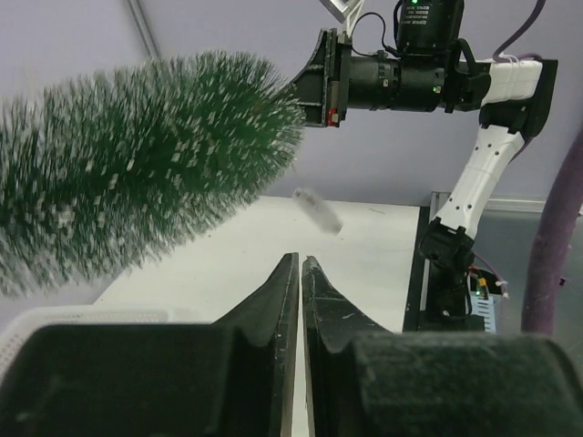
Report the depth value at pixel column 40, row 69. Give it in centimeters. Approximately 70.3 cm.
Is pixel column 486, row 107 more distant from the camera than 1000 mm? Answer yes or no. No
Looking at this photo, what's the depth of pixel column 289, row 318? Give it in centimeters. It's about 8.4 cm away.
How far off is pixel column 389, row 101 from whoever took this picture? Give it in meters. I'd say 0.398 m.
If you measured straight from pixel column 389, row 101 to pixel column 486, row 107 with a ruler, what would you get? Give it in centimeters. They're about 30.9 cm apart.
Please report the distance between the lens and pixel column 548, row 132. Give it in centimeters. It's about 76.1 cm away.
